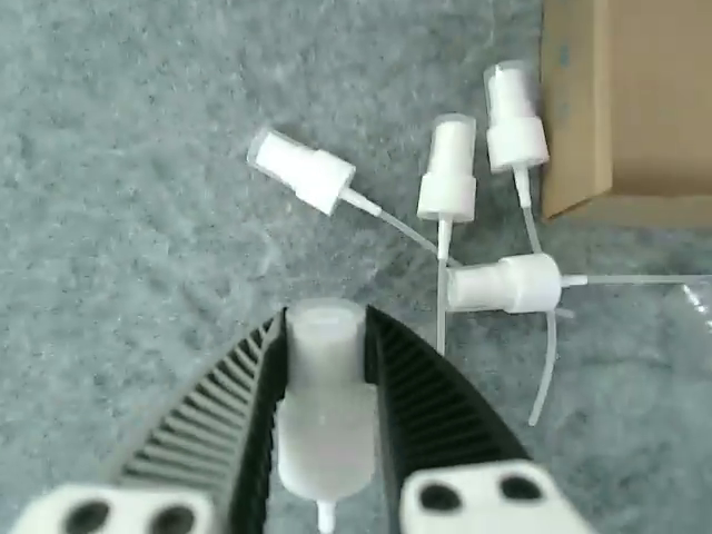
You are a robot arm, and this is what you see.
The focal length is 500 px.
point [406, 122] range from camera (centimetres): 23
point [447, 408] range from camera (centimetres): 10
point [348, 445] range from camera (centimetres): 14
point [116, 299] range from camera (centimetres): 22
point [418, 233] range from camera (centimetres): 22
